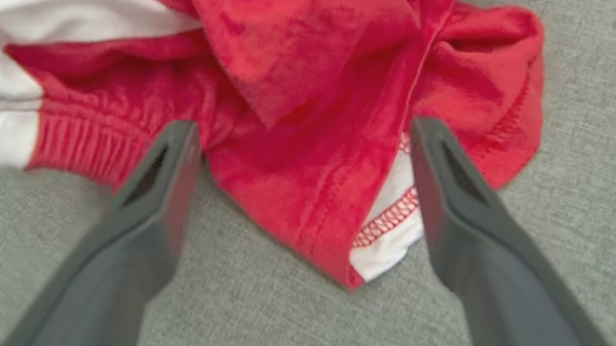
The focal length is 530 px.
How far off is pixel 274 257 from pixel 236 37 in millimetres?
76

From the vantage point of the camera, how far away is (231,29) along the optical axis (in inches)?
5.62

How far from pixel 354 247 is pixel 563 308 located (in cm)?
10.6

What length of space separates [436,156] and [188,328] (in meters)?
0.114

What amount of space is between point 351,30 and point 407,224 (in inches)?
2.56

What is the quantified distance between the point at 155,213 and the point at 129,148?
64 millimetres

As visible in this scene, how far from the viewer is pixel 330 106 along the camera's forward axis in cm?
18.6

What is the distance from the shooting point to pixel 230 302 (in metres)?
0.178

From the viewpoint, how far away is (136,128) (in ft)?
0.473

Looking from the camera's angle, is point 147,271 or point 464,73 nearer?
point 147,271

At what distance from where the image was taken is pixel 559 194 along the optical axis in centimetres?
17.7

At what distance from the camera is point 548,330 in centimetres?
6.9

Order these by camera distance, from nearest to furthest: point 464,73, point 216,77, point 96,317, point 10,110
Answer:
point 96,317, point 10,110, point 216,77, point 464,73

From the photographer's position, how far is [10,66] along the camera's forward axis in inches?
4.75

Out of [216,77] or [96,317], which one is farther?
[216,77]

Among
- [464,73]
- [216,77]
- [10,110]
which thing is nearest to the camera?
[10,110]

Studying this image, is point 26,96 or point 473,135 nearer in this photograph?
point 26,96

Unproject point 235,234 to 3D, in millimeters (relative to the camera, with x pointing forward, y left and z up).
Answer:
(189, 25, -21)

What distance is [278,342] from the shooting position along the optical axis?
0.170 meters

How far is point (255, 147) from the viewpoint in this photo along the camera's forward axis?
0.604 feet

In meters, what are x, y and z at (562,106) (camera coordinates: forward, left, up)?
(0.194, -0.091, 0.024)

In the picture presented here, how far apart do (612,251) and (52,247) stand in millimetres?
190

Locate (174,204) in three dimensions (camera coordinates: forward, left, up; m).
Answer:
(0.091, 0.023, -0.005)
